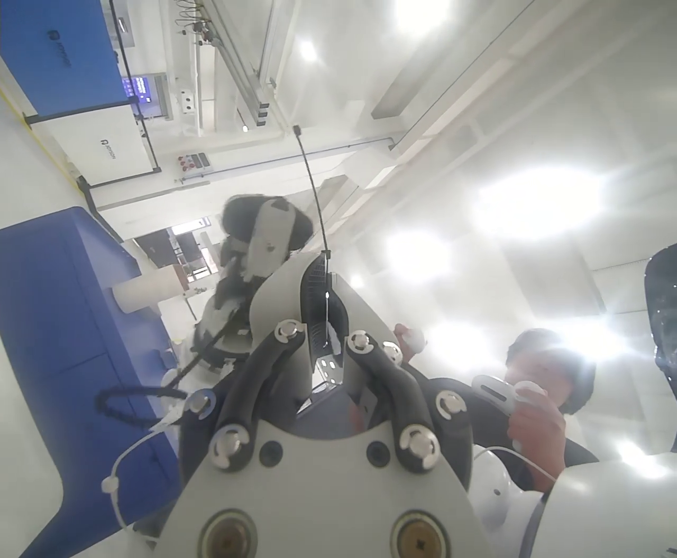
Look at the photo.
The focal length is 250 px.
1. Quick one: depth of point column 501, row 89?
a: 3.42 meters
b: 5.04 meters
b
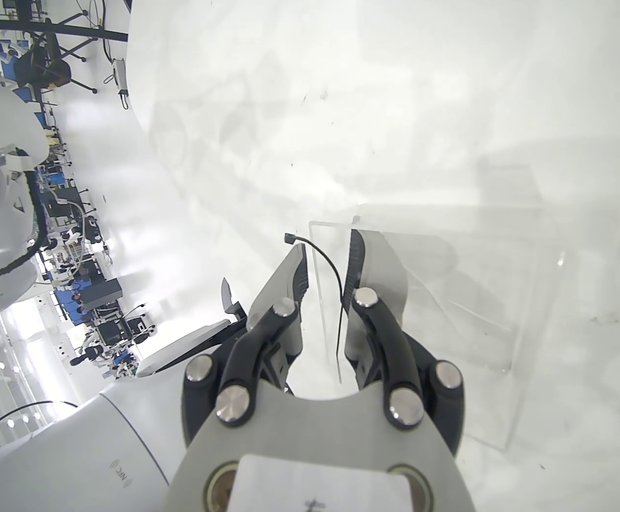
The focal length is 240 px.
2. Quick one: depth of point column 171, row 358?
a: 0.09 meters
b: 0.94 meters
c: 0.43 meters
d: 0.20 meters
c
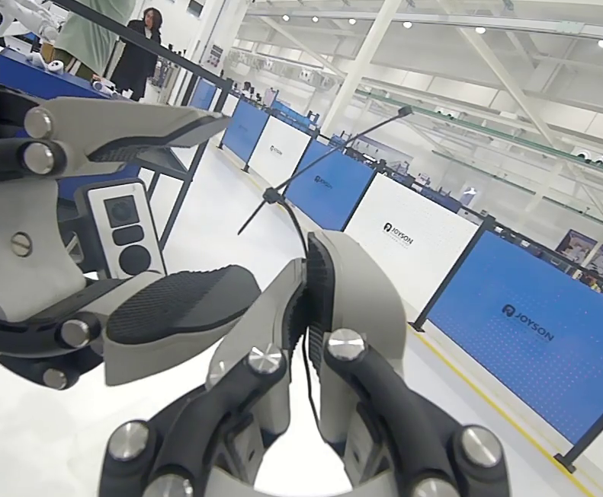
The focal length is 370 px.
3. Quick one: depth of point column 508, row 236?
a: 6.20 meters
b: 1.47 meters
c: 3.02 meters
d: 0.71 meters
c
